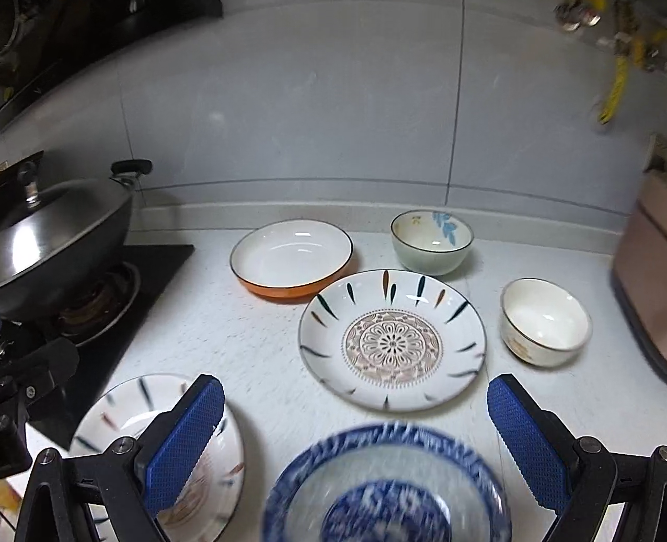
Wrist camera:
[INFO] small white bowl visible: 1
[INFO] the orange-rimmed white dish range from camera: 0.46 m
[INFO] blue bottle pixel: not found
[INFO] blue-and-white bowl (x, y): (386, 511)
